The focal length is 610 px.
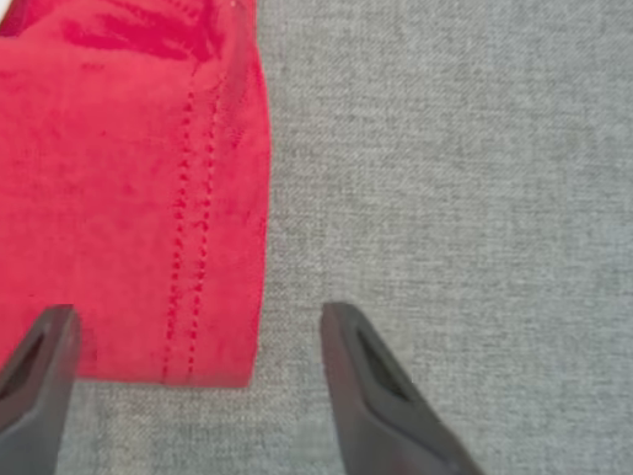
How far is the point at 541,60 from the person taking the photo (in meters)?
0.16

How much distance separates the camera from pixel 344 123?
14.6cm

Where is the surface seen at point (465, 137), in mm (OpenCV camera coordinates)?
(33, -23, 154)

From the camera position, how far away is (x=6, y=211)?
4.35 inches

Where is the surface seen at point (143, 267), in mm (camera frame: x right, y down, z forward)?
(-33, 6, 115)

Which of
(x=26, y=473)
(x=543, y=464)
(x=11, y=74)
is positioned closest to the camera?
(x=26, y=473)

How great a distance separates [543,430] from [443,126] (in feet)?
0.24

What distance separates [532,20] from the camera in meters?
0.17

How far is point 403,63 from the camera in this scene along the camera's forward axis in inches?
6.03

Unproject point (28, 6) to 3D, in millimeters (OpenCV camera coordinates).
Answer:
(-63, -52, 128)

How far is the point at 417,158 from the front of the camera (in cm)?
14.9

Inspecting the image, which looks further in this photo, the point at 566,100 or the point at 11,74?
the point at 566,100

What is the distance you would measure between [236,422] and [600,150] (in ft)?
0.35

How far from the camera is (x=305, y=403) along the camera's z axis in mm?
134

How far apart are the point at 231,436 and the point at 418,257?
58mm

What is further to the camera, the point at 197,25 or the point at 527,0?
the point at 527,0

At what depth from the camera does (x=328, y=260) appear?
0.14 meters

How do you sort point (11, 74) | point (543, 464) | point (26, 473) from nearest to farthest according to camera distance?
1. point (26, 473)
2. point (11, 74)
3. point (543, 464)

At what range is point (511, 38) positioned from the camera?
0.531 feet

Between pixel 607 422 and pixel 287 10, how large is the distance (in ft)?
0.39

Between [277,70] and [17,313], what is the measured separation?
8.0 cm

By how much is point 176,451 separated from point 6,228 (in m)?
0.06

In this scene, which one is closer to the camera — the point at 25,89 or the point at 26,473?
the point at 26,473
